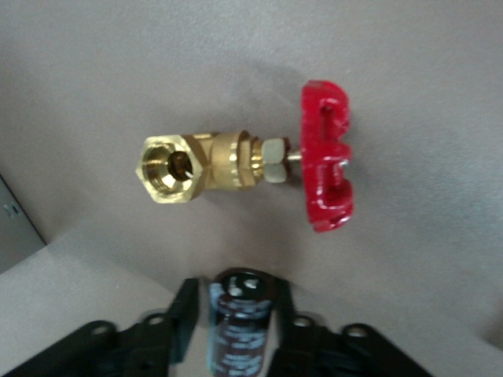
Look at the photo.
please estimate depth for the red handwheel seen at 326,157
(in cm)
The camera is 8.8 cm from the red handwheel seen at 326,157.
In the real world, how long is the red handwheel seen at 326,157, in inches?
I'd say 2.0 in.
